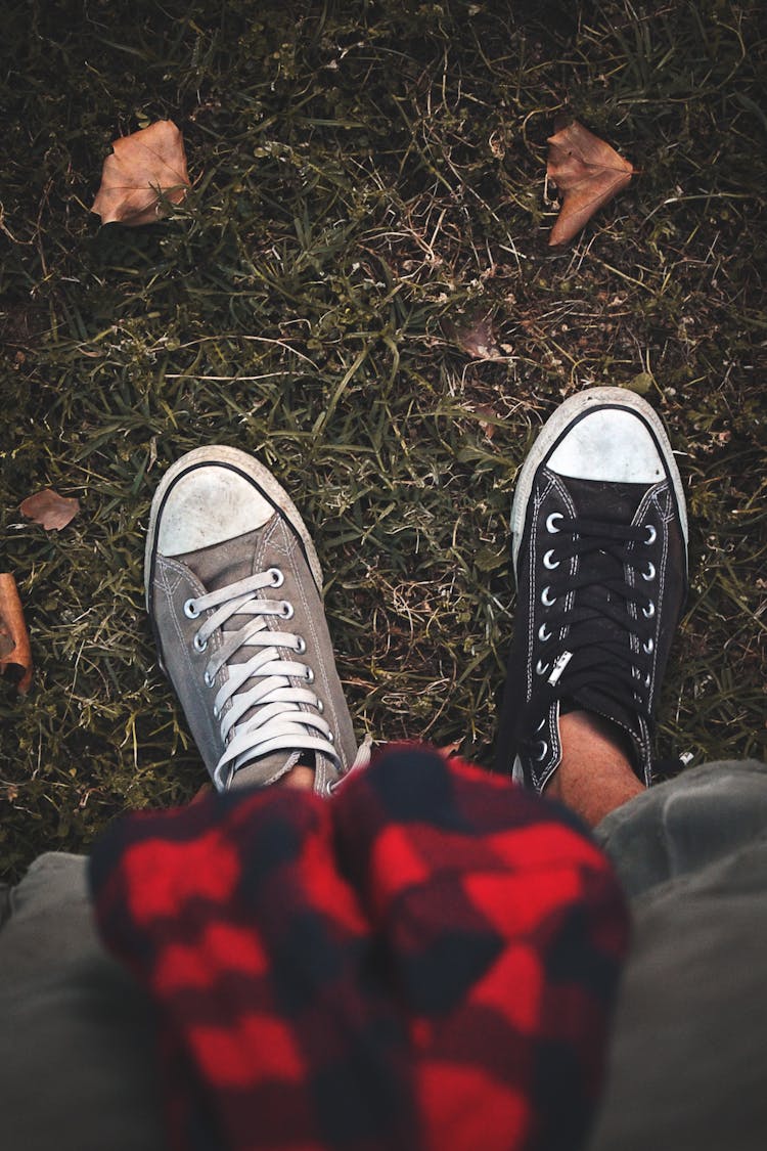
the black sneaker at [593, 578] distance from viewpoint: 29.8 in
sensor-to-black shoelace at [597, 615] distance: 29.6 in
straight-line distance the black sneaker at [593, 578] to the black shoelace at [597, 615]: 0.9 in
